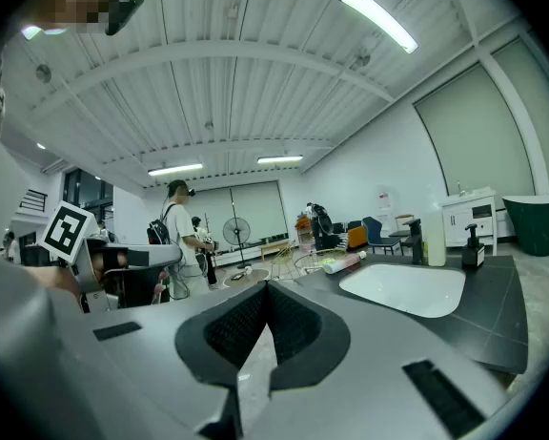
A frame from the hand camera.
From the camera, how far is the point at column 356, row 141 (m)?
About 3.03 metres.
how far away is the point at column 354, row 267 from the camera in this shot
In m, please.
0.68 metres, roughly.
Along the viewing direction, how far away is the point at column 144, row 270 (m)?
Close to 0.14 metres.
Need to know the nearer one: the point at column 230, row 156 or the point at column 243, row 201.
The point at column 230, row 156 is the nearer one.
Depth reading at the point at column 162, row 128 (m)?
About 1.76 metres from the camera.
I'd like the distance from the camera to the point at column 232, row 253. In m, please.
Maybe 4.42 metres.
